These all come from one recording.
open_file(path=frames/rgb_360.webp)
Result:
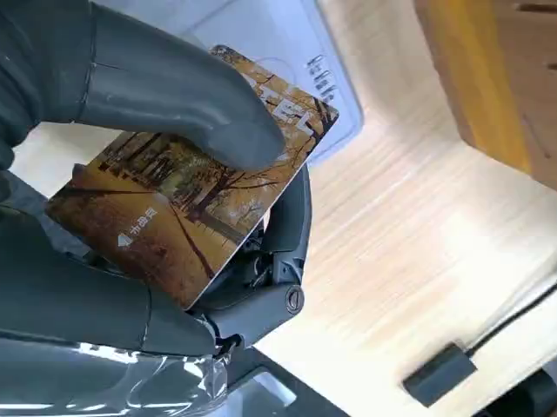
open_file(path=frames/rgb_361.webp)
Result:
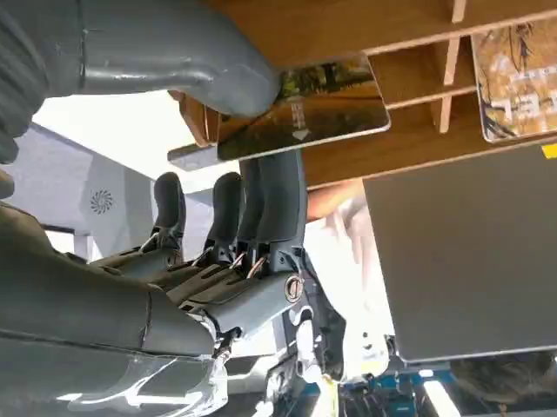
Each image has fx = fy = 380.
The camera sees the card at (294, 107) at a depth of 123 mm.
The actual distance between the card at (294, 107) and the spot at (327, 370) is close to 1981 mm.
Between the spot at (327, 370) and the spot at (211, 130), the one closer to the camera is the spot at (211, 130).
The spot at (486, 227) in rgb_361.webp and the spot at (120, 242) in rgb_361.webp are 1371 mm apart.
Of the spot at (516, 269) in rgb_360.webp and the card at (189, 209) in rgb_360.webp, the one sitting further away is the spot at (516, 269) in rgb_360.webp.
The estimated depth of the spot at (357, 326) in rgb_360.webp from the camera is 340 mm.
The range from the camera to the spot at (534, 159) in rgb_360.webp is 207 mm.
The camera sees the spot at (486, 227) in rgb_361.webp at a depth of 293 mm.
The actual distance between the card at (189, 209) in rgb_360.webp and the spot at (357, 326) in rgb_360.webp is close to 268 mm.
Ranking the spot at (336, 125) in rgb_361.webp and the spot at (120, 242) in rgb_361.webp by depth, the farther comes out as the spot at (120, 242) in rgb_361.webp.
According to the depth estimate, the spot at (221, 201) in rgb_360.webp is 116 mm from the camera.
